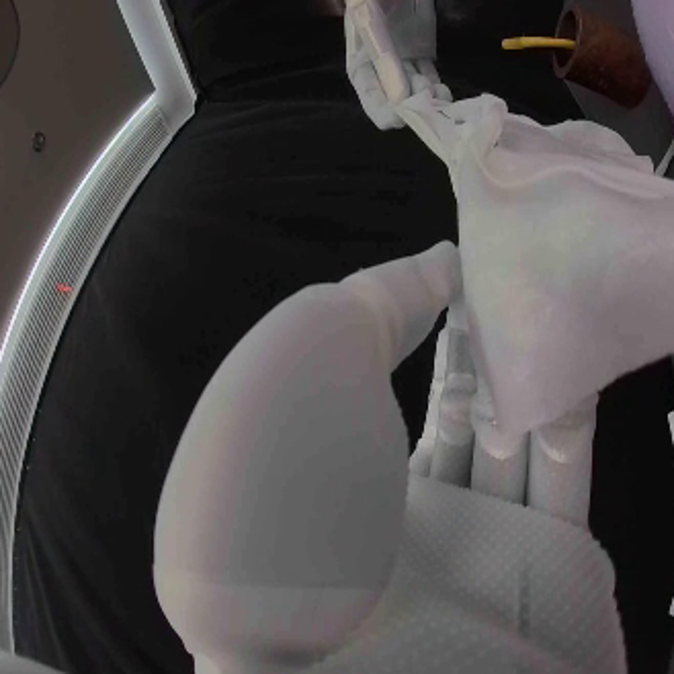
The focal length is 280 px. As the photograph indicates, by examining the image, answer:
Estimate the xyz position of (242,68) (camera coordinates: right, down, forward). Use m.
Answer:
(-0.510, -1.085, 1.150)

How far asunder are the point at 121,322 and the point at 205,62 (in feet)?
3.849

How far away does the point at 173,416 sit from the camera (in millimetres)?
626

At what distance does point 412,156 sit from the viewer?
76.9 cm

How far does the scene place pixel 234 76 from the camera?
1194mm

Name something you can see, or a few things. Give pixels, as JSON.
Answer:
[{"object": "mask", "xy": [576, 273]}]

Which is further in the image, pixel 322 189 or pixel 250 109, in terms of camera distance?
pixel 250 109

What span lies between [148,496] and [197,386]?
25.6 centimetres

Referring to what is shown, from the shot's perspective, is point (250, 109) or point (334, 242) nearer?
point (334, 242)

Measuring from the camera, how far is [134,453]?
614 mm

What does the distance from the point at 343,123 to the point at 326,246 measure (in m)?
0.485

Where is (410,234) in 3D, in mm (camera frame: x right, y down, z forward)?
(181, -207, 661)

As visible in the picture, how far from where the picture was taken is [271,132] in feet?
3.266

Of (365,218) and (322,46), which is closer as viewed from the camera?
(365,218)

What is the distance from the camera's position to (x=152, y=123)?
110.0 centimetres

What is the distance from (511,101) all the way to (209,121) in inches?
52.77

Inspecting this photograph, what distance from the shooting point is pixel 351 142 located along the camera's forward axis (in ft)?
2.804

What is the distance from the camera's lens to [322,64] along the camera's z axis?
41.79 inches
